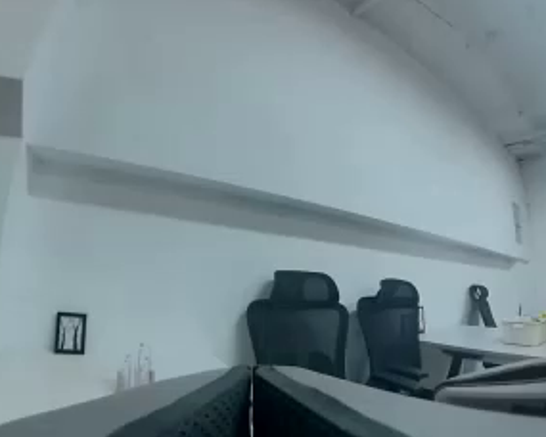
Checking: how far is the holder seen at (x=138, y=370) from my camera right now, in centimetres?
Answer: roughly 67.8 centimetres
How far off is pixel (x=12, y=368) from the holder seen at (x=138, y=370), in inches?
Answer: roughly 15.2 inches
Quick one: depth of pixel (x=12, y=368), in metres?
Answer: roughly 0.577 metres
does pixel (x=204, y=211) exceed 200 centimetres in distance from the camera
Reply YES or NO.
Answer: NO
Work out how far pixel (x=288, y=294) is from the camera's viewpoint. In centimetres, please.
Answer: roughly 131.2 centimetres
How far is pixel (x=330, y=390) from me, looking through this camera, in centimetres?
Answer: roughly 8.3 centimetres
